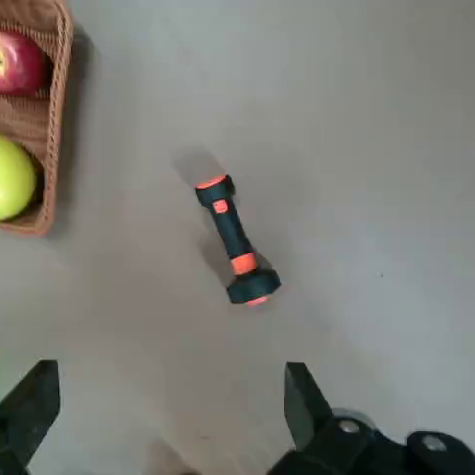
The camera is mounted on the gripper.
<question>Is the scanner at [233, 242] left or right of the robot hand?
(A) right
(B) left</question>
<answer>A</answer>
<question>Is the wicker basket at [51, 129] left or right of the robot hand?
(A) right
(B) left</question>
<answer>B</answer>
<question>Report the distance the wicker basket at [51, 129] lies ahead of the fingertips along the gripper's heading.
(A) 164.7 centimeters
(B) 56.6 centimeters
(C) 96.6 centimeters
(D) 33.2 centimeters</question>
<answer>D</answer>
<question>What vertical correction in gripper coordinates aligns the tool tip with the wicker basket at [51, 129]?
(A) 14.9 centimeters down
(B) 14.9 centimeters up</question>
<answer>B</answer>
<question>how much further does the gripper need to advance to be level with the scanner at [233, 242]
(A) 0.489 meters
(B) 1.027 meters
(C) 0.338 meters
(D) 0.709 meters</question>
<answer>C</answer>
